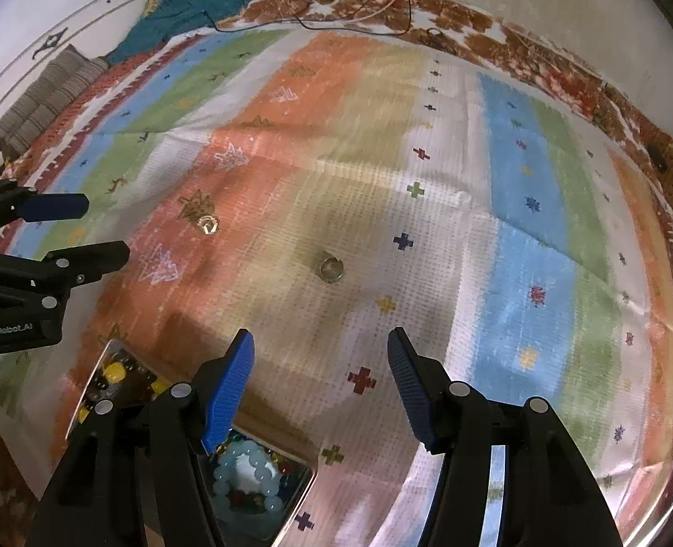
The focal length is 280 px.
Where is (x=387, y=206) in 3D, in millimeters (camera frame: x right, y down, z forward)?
(46, -59, 244)

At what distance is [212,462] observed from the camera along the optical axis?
15.3 cm

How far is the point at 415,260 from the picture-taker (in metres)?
0.224

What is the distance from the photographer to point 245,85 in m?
0.327

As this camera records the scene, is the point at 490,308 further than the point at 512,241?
No

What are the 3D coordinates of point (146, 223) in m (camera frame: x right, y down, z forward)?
(-0.183, -0.048, 0.226)

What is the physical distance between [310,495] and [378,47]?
24.48 inches

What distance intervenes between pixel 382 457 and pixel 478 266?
0.169 m

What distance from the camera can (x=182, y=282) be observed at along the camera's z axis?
0.211m

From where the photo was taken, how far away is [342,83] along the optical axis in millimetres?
330

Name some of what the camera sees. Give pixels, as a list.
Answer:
- folded striped fabric (46, 100)
- pale blue bead bracelet (246, 475)
- shallow metal tin (301, 486)
- small metal ring (330, 268)

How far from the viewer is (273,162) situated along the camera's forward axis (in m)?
0.265

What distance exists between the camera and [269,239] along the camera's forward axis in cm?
23.2

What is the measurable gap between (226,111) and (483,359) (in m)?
0.393

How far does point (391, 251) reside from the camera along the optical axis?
0.747ft

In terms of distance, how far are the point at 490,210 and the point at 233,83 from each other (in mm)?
386

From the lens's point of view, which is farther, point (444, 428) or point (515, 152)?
point (515, 152)

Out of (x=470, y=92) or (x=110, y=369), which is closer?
(x=110, y=369)
